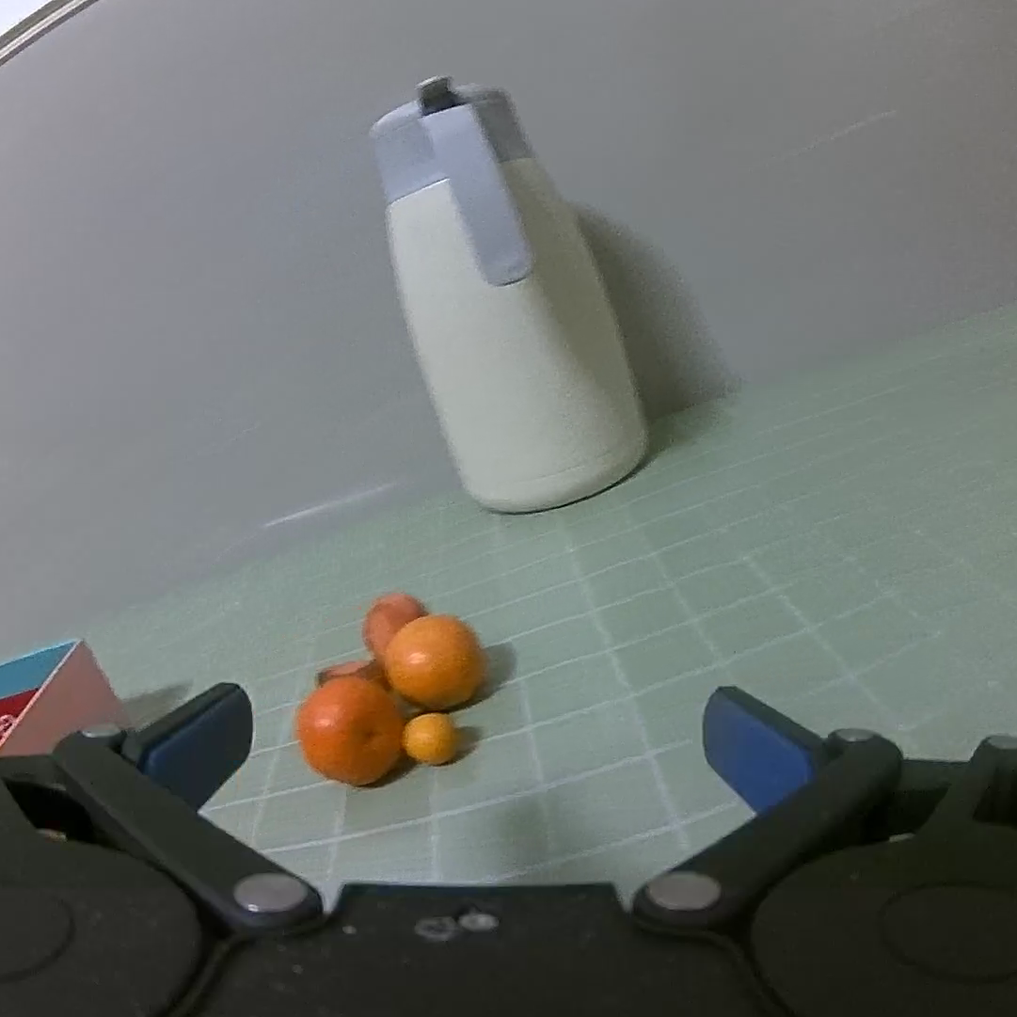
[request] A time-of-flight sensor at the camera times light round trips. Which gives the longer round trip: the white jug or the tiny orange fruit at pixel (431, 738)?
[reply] the white jug
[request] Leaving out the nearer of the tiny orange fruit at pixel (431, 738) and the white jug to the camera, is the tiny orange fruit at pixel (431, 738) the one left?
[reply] no
